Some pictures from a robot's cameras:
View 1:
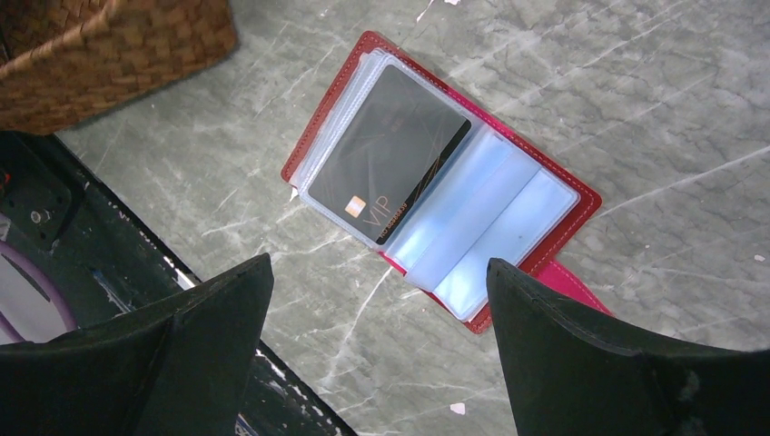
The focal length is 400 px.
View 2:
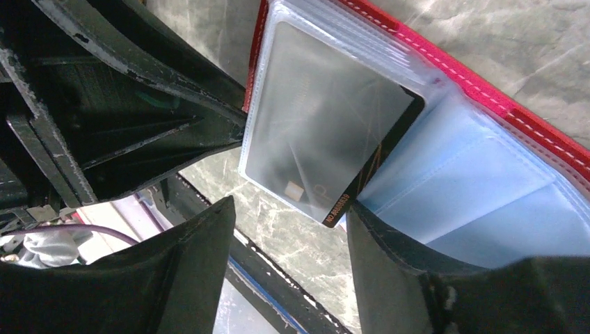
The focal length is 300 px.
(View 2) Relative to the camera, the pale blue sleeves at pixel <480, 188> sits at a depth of 10 centimeters.
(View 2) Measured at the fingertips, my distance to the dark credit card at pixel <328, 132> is 5 centimeters.
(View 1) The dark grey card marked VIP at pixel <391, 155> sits 8 centimeters from the gripper's fingertips.
